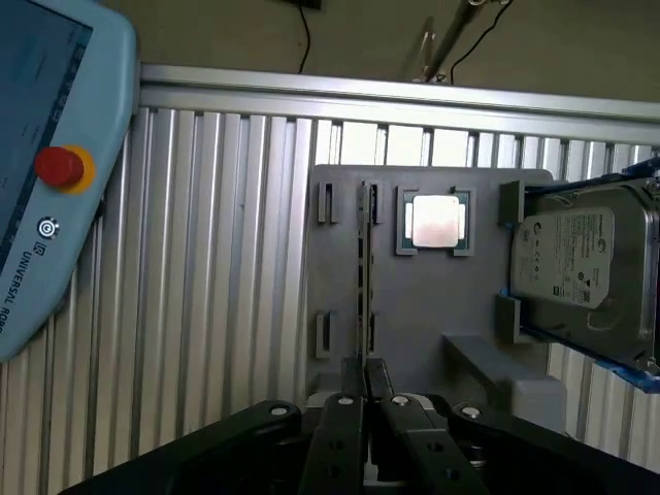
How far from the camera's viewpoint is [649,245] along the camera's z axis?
20.3cm

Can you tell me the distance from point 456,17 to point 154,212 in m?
0.504

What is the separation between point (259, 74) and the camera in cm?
35.1

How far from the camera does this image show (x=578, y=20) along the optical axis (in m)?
1.192

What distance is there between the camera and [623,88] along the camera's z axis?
1.197 m

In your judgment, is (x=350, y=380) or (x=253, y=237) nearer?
(x=350, y=380)

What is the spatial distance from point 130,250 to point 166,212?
0.046m

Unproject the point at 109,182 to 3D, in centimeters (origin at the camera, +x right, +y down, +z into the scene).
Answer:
(-19.4, -6.2, 35.6)

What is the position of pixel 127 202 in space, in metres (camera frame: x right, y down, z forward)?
(-0.179, -0.044, 0.358)

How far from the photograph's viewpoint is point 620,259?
0.220 meters

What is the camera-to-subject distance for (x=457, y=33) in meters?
0.600

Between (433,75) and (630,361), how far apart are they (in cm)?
69.7

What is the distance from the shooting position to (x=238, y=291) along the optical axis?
0.358 meters

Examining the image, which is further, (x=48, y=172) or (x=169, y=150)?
(x=169, y=150)

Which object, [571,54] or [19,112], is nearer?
[19,112]

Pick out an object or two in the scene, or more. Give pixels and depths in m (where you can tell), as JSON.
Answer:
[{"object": "red button", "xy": [46, 166], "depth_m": 0.297}, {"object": "ram", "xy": [363, 279]}, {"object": "processor", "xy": [433, 221], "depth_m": 0.336}]

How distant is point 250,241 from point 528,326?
23.8cm

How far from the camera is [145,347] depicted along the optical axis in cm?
35.9
